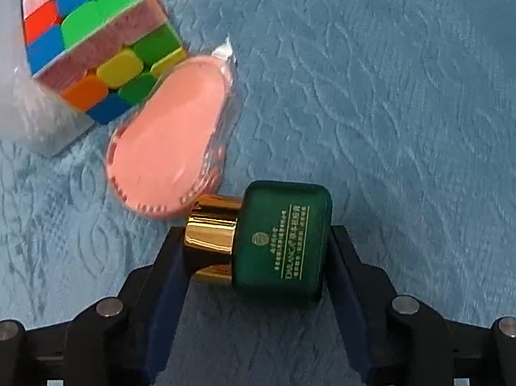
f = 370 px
The green bottle sits 10 centimetres from the camera.
To fit around the green bottle, the fingers should spread 4 centimetres.
Out of the colourful puzzle cube and the blue cloth at (412, 74), the one further from the camera is the blue cloth.
